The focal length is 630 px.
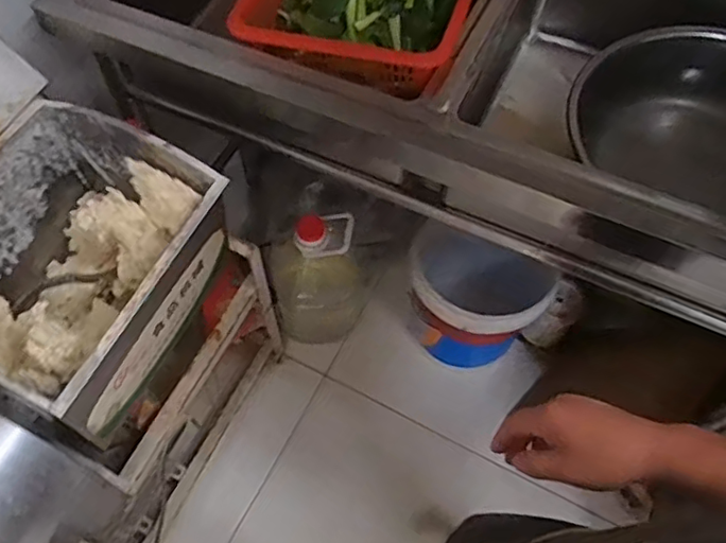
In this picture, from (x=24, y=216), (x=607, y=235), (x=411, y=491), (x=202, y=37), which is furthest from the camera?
(x=411, y=491)

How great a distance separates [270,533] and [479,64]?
1.099 metres

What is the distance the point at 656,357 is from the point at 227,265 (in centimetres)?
100.0

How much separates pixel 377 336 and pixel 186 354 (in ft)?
1.592

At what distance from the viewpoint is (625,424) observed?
50.8 cm

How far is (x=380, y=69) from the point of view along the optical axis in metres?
0.832

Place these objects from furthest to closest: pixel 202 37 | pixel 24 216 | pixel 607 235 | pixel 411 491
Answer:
pixel 411 491 → pixel 24 216 → pixel 202 37 → pixel 607 235

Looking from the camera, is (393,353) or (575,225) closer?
(575,225)

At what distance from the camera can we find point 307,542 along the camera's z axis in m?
1.406

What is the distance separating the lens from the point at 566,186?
73.4 cm

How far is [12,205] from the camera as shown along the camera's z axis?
958 mm

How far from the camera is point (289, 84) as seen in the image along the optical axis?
2.616 feet

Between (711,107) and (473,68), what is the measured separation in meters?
0.409

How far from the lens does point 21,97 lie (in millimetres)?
912

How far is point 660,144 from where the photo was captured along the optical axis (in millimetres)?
1081

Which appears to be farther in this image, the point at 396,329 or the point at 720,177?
the point at 396,329

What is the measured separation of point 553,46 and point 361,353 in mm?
811

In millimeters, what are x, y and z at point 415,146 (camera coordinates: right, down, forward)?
(61, -149, 757)

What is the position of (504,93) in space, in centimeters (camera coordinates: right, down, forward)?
(23.6, -30.0, 108.3)

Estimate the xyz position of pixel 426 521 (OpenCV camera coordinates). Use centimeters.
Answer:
(13.1, 53.0, 133.7)

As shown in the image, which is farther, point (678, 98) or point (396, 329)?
point (396, 329)

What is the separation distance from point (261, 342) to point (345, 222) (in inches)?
15.37

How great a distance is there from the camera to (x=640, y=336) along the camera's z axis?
1.490 m
